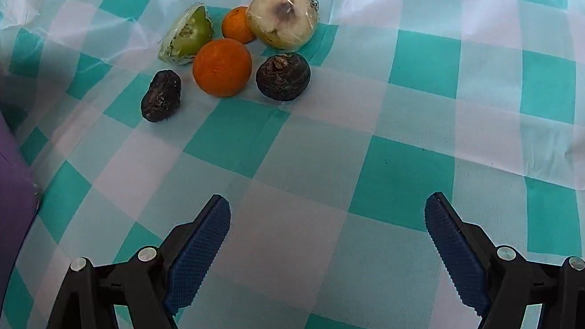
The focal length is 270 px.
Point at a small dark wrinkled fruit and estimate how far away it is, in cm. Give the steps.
Location: (284, 74)
Opposite edges: (265, 95), (303, 57)
Apparent size = √((303 − 265)² + (95 − 57)²) = 54 px
Real size ≈ 3.9 cm
Distance = focal length × real size ÷ apparent size = 270 × 3.9 ÷ 54 = 19.5 cm
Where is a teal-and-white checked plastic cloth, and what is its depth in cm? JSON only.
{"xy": [486, 64], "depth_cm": 19.7}
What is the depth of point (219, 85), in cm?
18.0
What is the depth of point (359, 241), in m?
0.130
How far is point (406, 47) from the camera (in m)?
0.222
